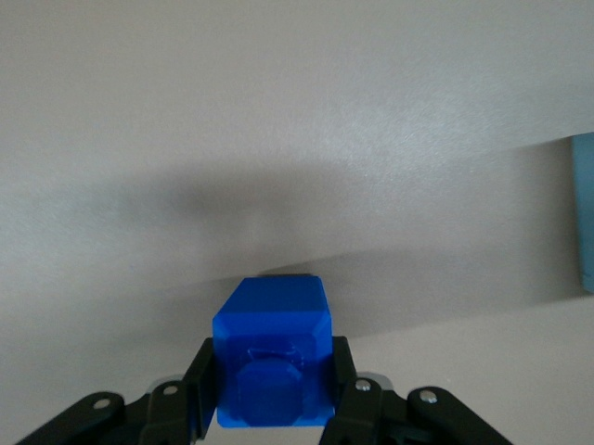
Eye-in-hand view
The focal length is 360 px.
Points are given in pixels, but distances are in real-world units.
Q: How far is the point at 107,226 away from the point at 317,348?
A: 15.0 cm
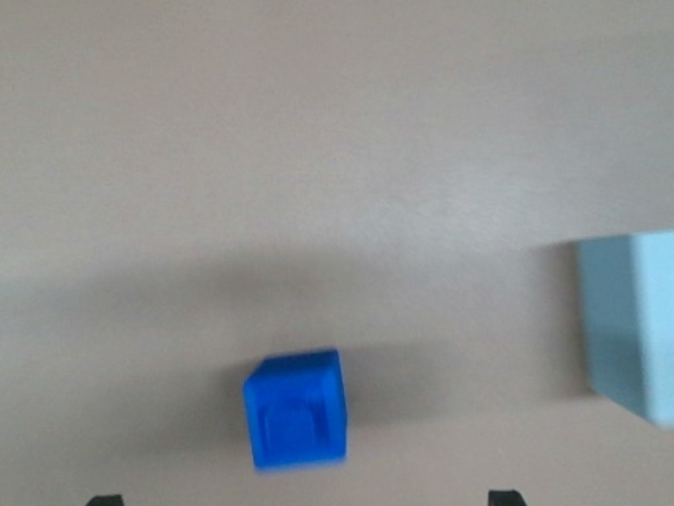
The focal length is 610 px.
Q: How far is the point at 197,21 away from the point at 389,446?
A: 28.1 cm
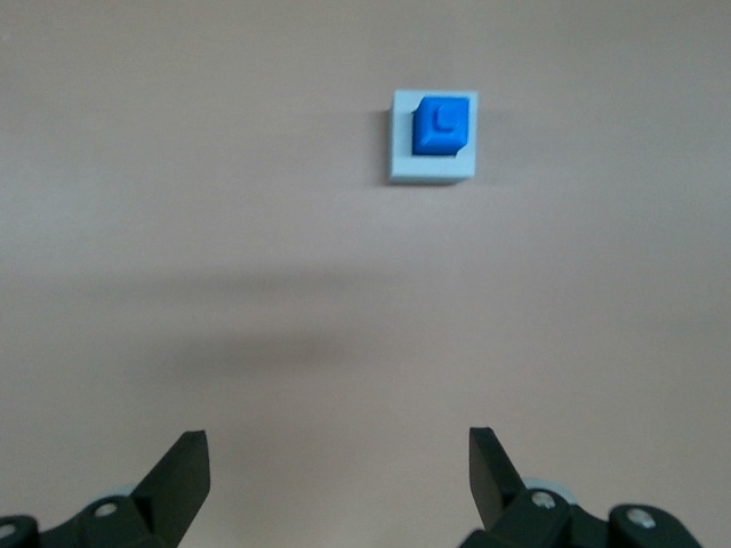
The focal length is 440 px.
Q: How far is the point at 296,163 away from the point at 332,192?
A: 5.7 cm
